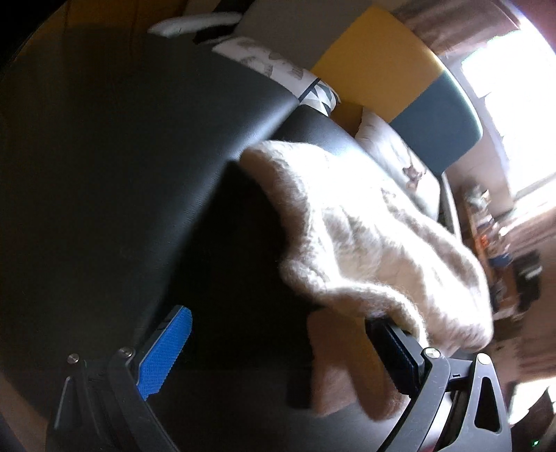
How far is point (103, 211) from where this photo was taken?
0.444 feet

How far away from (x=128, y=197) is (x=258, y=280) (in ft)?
0.454

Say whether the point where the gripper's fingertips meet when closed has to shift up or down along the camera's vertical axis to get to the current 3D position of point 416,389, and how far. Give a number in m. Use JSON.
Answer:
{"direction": "down", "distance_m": 0.018}

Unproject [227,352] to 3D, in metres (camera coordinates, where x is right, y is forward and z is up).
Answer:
(-0.040, 0.152, -0.088)

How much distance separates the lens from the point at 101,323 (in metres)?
0.112

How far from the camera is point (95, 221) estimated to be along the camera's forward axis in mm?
129

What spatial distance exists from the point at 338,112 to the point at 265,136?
2.212 ft

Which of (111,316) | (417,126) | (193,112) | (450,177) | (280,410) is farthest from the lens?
(450,177)

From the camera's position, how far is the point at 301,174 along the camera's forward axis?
17.0 centimetres

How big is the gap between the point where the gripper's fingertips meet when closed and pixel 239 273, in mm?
59

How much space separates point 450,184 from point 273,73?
1.250 metres

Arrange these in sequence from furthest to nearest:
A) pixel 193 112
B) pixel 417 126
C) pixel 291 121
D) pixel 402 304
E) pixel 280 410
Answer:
1. pixel 417 126
2. pixel 291 121
3. pixel 193 112
4. pixel 280 410
5. pixel 402 304

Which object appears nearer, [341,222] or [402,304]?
[402,304]

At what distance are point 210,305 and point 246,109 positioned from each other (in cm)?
25.1

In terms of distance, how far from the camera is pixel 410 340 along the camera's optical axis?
71mm

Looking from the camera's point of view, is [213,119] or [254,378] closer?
[254,378]

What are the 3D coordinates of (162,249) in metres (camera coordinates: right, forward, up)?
(-0.092, 0.154, -0.005)

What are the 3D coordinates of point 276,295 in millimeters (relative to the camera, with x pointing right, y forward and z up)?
(-1, 188, -47)

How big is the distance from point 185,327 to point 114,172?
0.514 feet

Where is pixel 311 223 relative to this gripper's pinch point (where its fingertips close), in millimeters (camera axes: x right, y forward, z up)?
(23, 9, 48)

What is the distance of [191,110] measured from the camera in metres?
0.209

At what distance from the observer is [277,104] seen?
0.942 feet

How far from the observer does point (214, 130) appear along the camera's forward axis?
0.215 metres

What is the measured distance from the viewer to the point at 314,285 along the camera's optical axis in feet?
0.366

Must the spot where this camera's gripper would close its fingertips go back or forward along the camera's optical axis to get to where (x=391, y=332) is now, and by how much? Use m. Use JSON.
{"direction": "back", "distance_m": 0.051}

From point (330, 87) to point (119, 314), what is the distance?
85.7 cm

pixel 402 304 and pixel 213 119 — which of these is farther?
pixel 213 119
